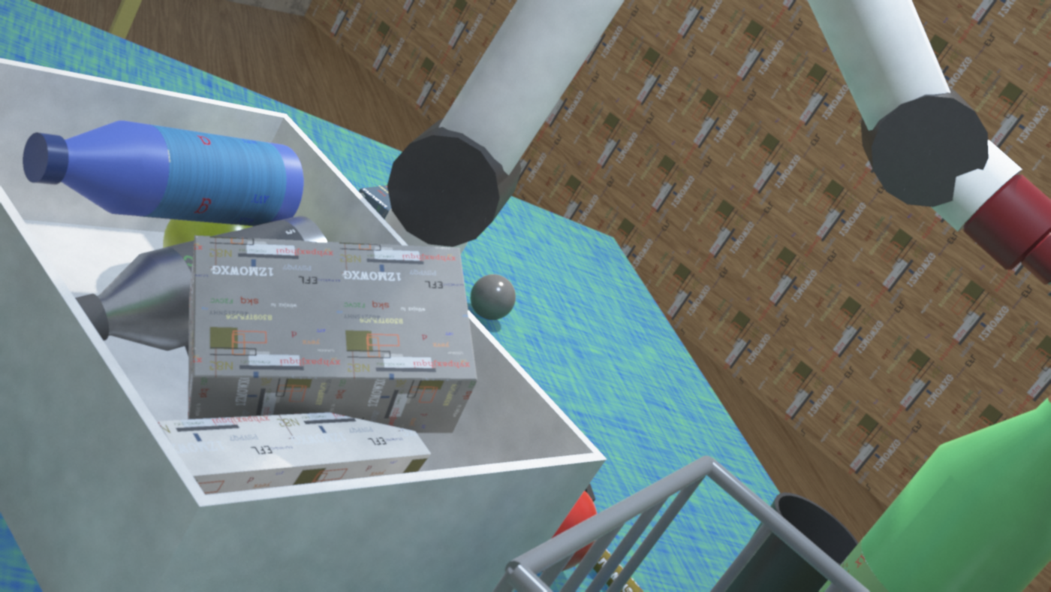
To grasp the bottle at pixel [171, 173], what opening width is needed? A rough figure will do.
~57 millimetres
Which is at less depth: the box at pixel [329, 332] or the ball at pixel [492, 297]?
the box
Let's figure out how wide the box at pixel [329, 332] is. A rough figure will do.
~99 millimetres
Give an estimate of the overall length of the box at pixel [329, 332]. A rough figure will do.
~155 millimetres
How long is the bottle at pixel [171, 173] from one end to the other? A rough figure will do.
~183 millimetres
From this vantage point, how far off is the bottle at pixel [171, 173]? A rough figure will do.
~753 millimetres
